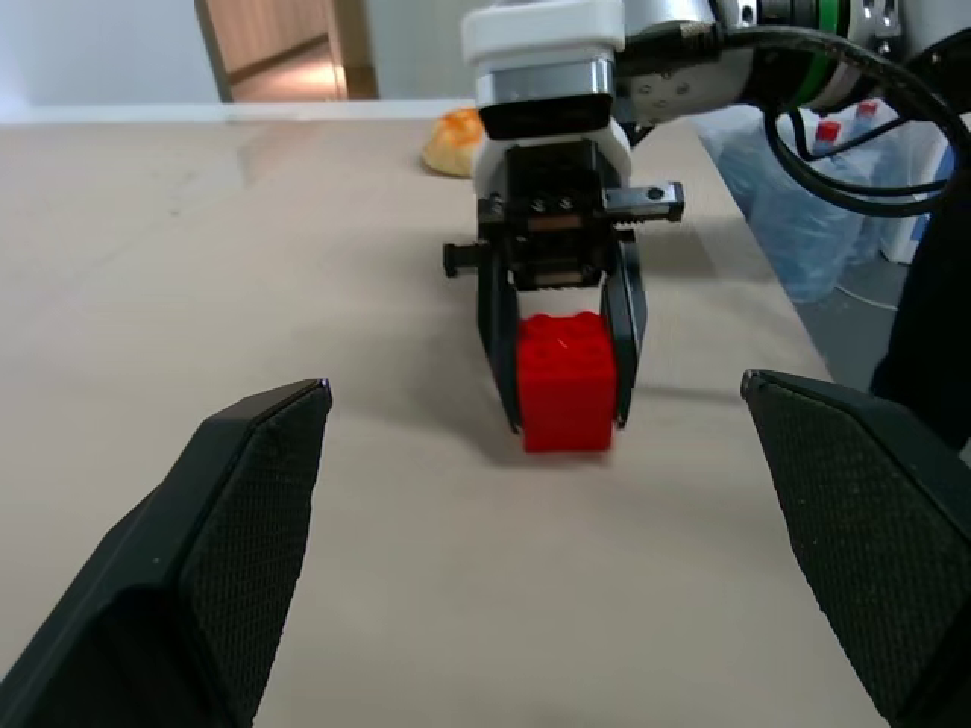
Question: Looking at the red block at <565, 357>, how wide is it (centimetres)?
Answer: Approximately 3.1 centimetres.

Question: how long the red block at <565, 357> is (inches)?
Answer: Approximately 1.8 inches.

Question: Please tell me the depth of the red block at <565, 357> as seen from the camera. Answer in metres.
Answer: Approximately 0.196 metres.

